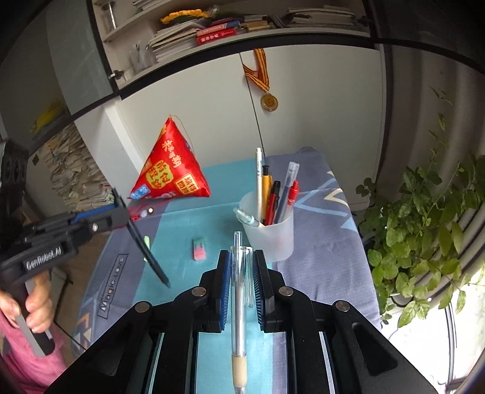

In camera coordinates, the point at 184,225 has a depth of 0.387 metres.
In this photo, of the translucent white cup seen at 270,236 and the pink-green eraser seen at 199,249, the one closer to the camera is the translucent white cup.
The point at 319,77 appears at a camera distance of 0.479 metres.
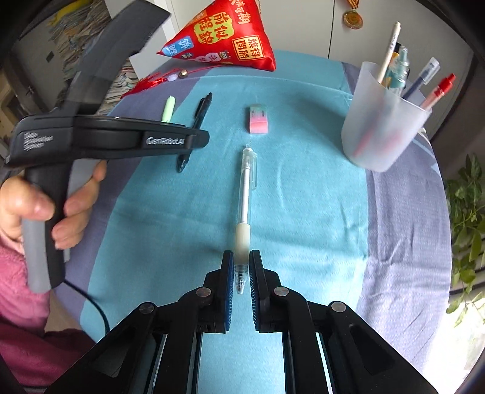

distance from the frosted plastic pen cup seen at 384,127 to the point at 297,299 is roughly 0.148 metres
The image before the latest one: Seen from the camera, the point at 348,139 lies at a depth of 0.629 metres.
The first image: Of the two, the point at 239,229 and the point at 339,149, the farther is the point at 339,149.
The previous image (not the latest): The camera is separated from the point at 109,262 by 0.356 metres.
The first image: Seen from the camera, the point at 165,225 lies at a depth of 0.401 metres.
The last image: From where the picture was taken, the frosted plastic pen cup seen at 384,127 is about 0.111 metres away.
